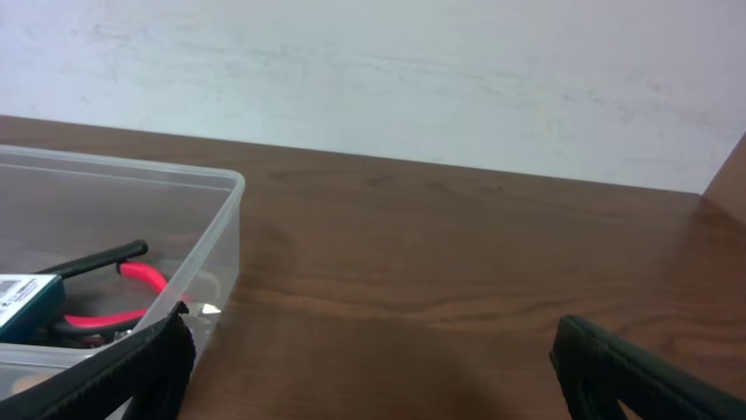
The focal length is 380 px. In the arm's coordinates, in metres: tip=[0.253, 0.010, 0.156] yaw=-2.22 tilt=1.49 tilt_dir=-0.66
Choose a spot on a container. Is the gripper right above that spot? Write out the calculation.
Container: at (86, 203)
Spot straight below the gripper: below the picture
Gap right in the picture ≈ -0.242 m
Gap up in the picture ≈ 0.222 m
Picture right, in the arm's axes = (cos(yaw), sin(yaw)) = (cos(-2.22), sin(-2.22)) = (-0.605, -0.797)
Picture up, in the arm's axes = (-sin(yaw), cos(yaw)) = (0.797, -0.605)
Move = gap right × picture right + gap up × picture up = -0.242 × (-0.605, -0.797) + 0.222 × (0.797, -0.605) = (0.323, 0.059) m
Target = tip + move = (0.253, 0.010) + (0.323, 0.059) = (0.576, 0.069) m
Length of the move = √(0.323² + 0.059²) = 0.328 m
Lined up (within 0.02 m)? 0.328 ≥ 0.02, so no
